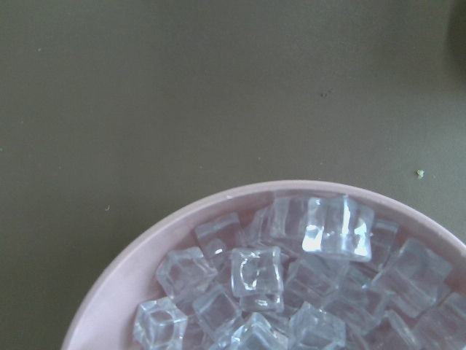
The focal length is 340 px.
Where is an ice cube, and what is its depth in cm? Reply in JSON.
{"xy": [161, 324], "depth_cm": 17.8}
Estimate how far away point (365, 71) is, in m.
0.234
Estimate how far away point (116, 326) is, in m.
0.175
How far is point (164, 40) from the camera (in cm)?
23.8
